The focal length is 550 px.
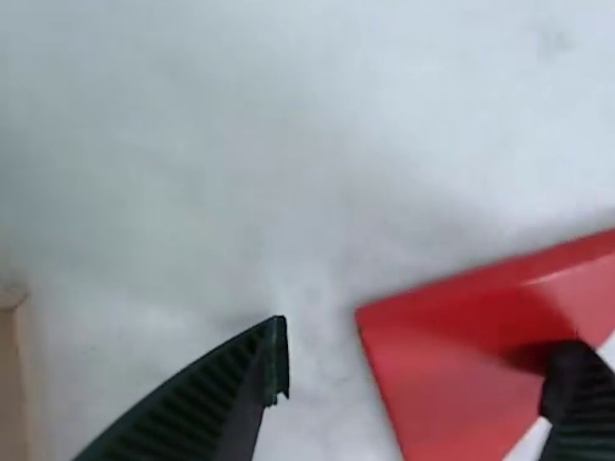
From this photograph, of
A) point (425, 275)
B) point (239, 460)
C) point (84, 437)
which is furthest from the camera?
point (84, 437)

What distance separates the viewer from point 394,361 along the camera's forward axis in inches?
5.21

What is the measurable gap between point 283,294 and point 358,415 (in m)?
0.04

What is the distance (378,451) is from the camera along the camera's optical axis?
0.15 metres

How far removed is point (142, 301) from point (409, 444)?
0.08 metres

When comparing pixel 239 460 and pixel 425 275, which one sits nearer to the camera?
pixel 239 460

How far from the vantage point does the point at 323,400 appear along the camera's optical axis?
0.471 ft

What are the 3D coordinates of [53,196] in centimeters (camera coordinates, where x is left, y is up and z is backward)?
(5.5, 0.7, -12.1)

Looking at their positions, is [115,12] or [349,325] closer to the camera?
[115,12]

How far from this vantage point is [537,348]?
131 mm

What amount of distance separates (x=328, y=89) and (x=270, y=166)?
0.02m

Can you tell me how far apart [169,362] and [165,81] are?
70mm

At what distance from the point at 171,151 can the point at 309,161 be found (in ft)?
0.10

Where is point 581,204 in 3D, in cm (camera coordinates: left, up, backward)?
(-5.9, 0.6, -11.8)

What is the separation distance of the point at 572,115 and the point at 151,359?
11.2cm

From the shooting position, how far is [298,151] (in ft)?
0.38

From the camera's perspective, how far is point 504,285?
0.400 ft

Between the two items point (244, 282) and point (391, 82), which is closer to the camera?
point (391, 82)

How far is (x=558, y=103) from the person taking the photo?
109 millimetres

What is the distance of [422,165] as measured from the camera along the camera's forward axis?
11.5 cm

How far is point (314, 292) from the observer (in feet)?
0.42

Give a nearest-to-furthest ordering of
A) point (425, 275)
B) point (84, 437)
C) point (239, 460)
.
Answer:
1. point (239, 460)
2. point (425, 275)
3. point (84, 437)

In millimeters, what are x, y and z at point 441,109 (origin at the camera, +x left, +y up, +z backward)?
(-27, 24, -110)
